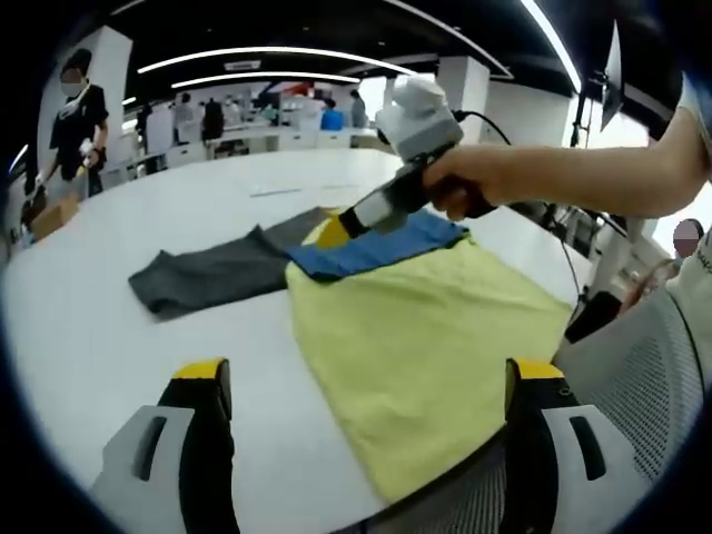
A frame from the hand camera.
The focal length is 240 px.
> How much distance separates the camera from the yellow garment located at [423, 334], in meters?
0.228 m
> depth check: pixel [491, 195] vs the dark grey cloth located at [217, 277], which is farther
the dark grey cloth located at [217, 277]
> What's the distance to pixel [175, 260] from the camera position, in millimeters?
251 mm
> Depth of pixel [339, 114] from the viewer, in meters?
2.246 m
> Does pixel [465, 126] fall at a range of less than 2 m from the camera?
no
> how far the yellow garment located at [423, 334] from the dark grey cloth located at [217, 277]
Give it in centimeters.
24.5 cm
